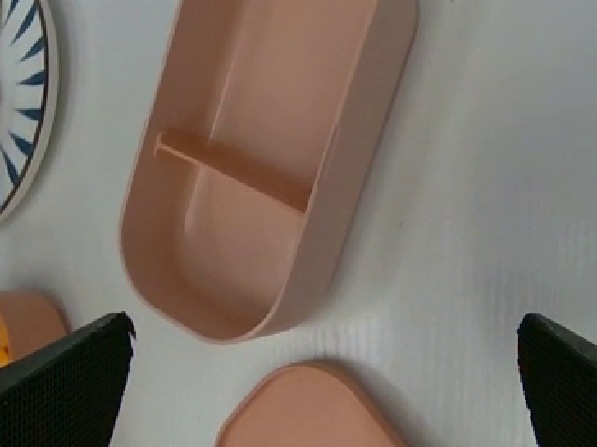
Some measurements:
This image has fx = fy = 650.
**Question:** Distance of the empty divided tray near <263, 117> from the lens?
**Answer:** approximately 31.4 cm

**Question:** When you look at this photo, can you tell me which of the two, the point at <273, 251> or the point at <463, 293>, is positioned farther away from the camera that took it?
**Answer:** the point at <273, 251>

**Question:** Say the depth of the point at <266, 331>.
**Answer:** approximately 27.3 cm

